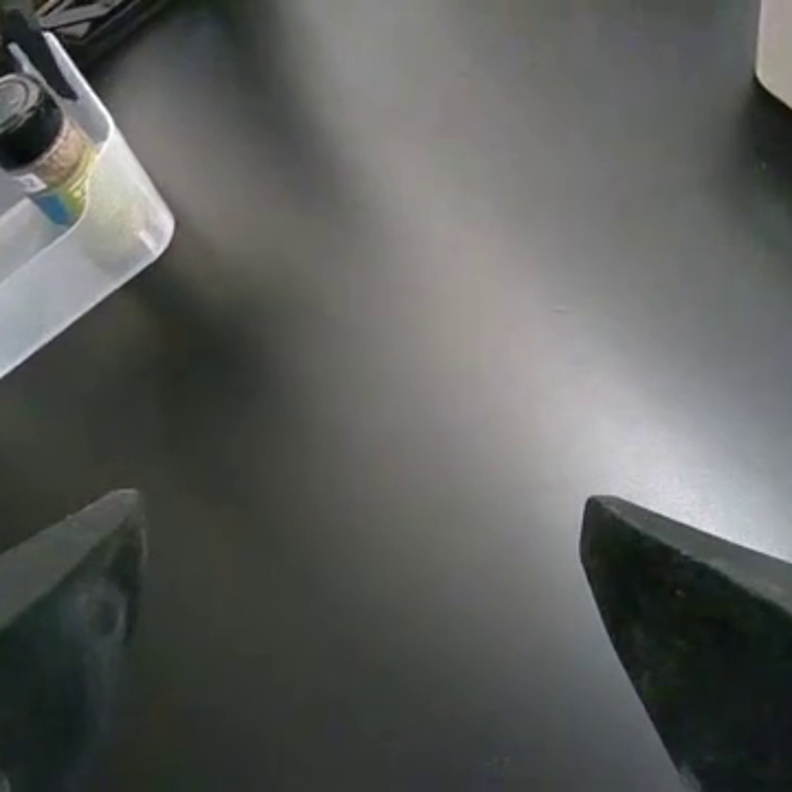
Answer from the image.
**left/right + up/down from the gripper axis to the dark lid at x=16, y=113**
The gripper should go 15 centimetres left and 7 centimetres up.

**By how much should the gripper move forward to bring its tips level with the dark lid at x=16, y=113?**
Approx. 28 centimetres.

